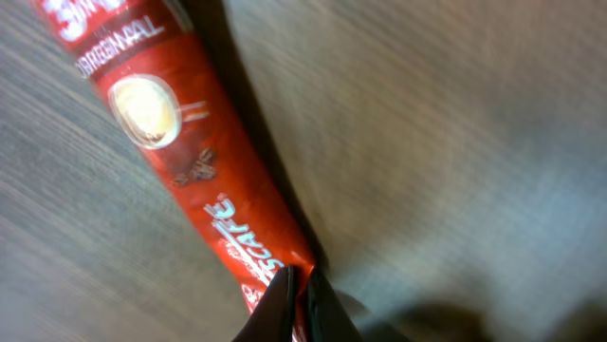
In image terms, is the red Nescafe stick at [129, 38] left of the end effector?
yes

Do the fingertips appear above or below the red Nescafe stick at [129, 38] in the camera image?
below

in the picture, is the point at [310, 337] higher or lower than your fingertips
lower

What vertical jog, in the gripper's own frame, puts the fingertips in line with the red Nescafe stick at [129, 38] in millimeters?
69 up

